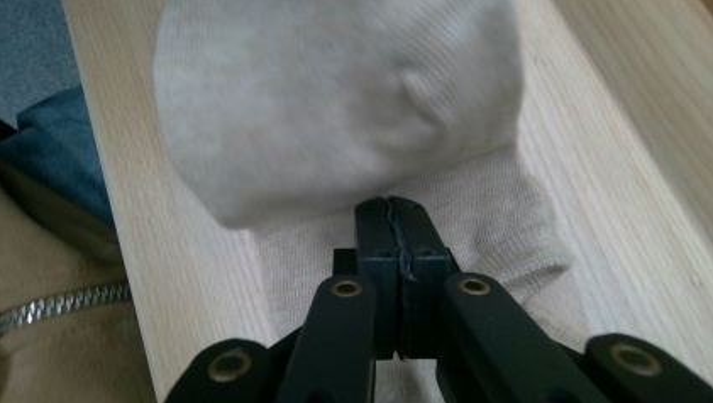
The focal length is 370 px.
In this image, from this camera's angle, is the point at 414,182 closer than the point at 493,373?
No

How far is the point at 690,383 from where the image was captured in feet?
0.15

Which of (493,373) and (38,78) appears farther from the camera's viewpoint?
(38,78)

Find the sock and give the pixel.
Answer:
(336,100)

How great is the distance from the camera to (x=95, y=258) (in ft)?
0.51

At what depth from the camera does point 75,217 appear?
0.604 ft

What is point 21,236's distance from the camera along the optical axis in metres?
0.14

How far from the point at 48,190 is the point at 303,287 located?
17.9 centimetres

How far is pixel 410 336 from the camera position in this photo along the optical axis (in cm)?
7.0

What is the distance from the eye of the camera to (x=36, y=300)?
0.14m

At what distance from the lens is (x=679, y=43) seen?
125 millimetres

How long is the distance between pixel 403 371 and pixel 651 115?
114 millimetres

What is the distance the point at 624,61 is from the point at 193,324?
166mm

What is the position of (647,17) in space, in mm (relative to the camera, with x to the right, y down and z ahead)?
(101, -64, 127)

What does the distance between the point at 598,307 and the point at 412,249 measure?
0.248ft

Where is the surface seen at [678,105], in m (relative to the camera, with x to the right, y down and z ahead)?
(0.105, -0.031, 0.120)

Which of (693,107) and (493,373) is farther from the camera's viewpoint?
(693,107)

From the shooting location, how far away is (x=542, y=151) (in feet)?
0.39
